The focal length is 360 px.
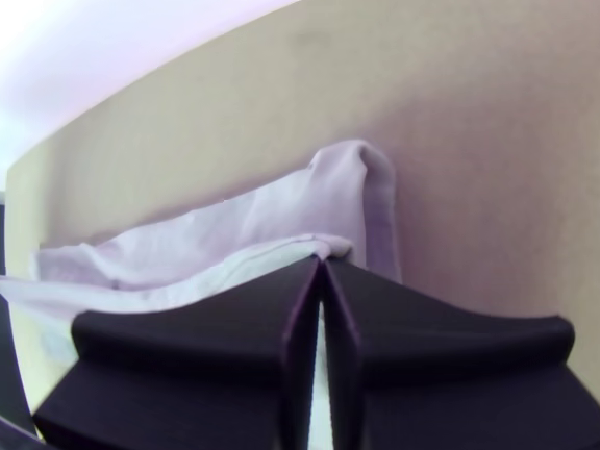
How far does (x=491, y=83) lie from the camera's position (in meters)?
0.168

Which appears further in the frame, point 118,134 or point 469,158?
point 118,134

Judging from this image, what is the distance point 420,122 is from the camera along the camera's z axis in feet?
0.626

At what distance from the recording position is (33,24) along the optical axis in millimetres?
245

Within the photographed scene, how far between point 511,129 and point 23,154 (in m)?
0.840

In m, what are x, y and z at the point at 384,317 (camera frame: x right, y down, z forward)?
(0.014, 0.016, 0.057)

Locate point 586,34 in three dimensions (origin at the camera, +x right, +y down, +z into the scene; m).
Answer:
(0.165, -0.102, 0.133)

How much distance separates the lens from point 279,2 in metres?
0.247

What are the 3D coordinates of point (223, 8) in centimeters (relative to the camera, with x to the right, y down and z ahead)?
(-7.1, -18.7, 26.8)

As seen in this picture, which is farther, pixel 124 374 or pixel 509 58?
pixel 509 58

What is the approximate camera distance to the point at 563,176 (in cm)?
15.0

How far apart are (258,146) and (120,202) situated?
0.193 metres

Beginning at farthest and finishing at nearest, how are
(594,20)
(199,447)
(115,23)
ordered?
(115,23), (594,20), (199,447)

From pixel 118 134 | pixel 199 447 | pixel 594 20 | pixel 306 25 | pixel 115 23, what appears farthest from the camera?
pixel 118 134

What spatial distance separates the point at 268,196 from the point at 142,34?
235mm

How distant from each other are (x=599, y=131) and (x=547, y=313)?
0.102 m

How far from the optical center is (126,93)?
1.165 ft

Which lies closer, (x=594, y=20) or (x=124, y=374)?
(x=124, y=374)

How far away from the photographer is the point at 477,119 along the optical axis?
0.174 m

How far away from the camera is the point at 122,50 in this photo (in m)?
0.318

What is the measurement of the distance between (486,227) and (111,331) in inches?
7.12

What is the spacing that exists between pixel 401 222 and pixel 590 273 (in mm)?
113

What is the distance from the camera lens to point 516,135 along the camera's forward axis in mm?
162
